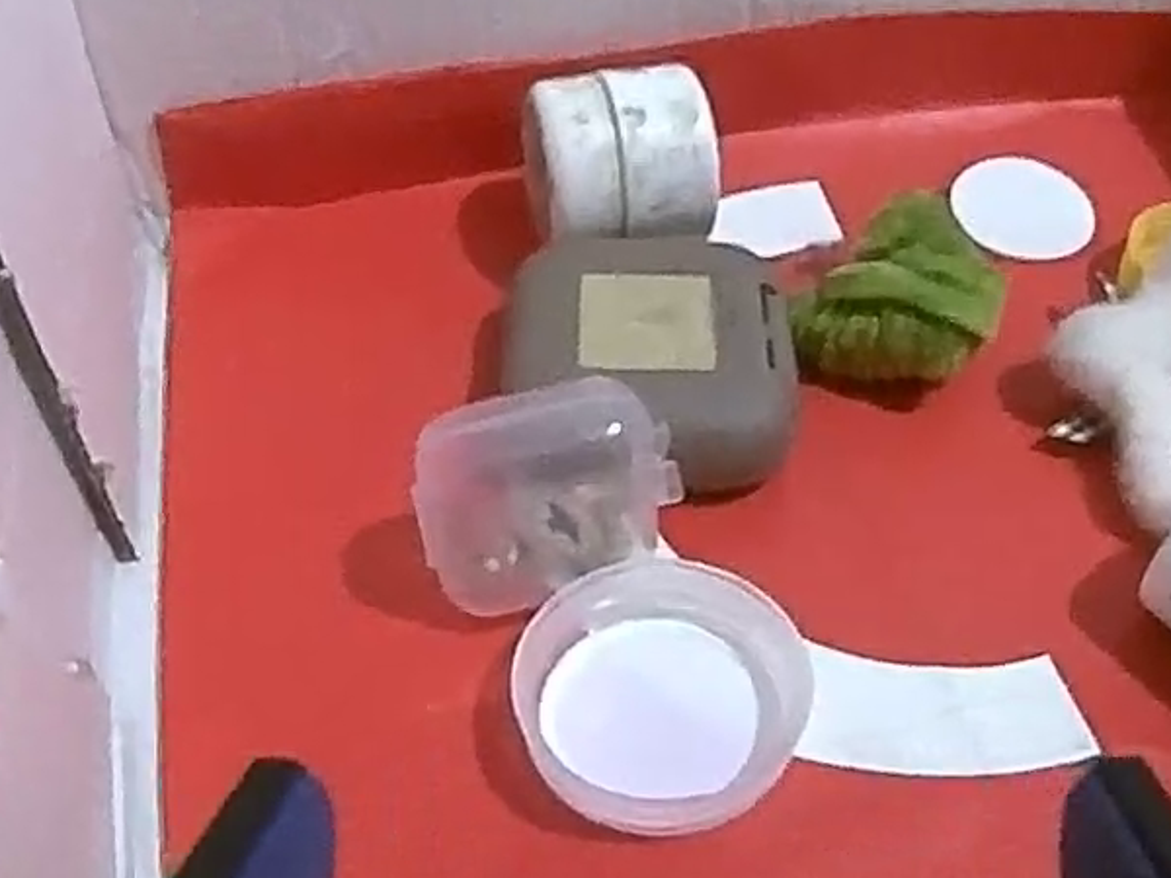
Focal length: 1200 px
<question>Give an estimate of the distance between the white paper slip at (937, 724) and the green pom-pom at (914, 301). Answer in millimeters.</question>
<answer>roughly 72 millimeters</answer>
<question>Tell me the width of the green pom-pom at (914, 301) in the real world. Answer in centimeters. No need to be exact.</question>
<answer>It's about 4 centimeters across.</answer>
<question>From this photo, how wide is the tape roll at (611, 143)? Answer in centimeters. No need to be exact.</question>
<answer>3 centimeters, roughly.</answer>
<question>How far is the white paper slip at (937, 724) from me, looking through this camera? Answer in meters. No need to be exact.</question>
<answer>Roughly 0.17 meters from the viewpoint.</answer>
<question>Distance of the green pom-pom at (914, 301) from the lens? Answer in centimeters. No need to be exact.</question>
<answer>I'd estimate 20 centimeters.</answer>
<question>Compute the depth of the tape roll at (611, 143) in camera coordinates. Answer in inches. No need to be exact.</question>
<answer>Its depth is about 8 inches.</answer>
